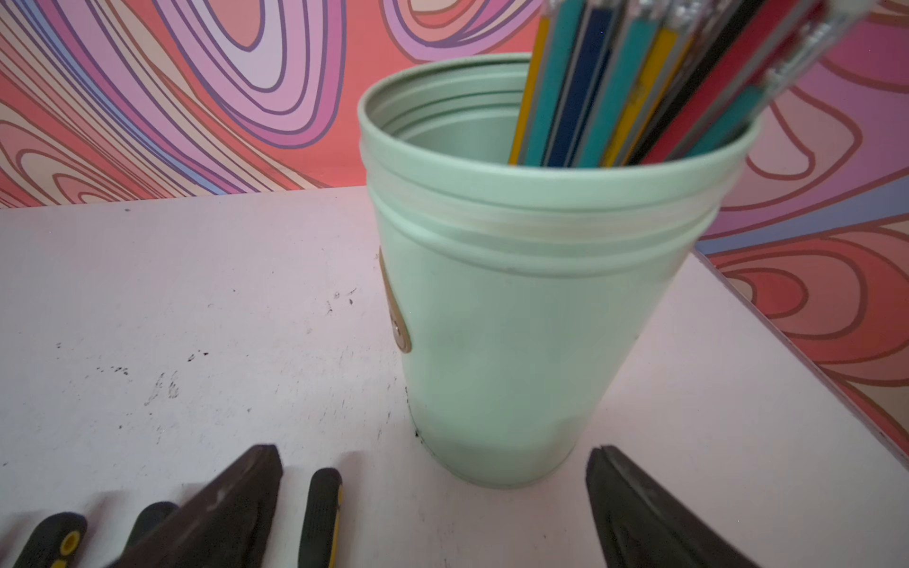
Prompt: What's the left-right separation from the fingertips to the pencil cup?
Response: Right: 0.013 metres.

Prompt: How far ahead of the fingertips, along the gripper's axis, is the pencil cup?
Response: Roughly 0.011 metres.

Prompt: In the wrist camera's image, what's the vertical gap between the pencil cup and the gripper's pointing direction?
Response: Up: 0.052 metres.

